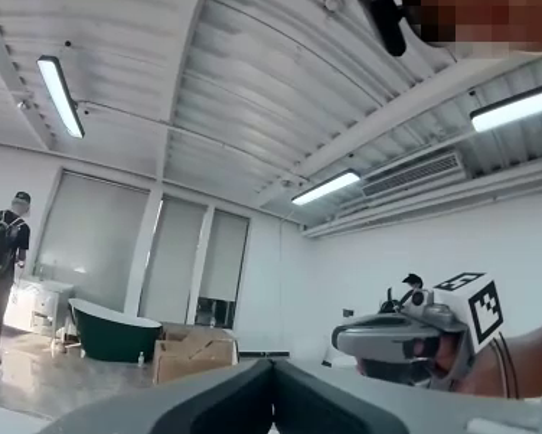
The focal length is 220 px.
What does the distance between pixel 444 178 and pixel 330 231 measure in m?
2.284

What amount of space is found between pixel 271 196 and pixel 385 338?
11.308ft

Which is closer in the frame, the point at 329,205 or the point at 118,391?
the point at 118,391

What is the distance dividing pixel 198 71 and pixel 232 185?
2207mm

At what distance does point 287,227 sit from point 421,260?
8.895ft

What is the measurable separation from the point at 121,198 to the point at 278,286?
3.330 metres

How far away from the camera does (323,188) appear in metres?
2.799

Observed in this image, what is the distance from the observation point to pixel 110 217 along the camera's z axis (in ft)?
10.332

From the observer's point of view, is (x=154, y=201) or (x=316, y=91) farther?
(x=154, y=201)

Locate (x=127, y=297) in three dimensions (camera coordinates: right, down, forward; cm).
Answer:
(-227.1, 119.5, 290.1)

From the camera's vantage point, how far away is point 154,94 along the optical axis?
2029 mm

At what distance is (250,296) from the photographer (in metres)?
3.916

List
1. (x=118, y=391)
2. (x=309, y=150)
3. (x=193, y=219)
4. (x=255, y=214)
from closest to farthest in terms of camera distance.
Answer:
(x=118, y=391), (x=309, y=150), (x=193, y=219), (x=255, y=214)

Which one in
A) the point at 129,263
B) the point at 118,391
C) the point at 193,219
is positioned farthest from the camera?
the point at 193,219

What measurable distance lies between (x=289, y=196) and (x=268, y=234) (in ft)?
3.253

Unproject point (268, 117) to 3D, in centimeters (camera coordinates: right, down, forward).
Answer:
(-2.3, -106.3, 228.5)

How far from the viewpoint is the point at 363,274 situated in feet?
11.457

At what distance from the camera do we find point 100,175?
10.216ft

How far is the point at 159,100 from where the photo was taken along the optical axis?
2.106 meters

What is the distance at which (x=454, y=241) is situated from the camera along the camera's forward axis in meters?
2.420

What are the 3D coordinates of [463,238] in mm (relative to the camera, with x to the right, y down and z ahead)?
(2543, 188, 2329)

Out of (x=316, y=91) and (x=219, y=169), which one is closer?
(x=316, y=91)

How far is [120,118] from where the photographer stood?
2.354 meters
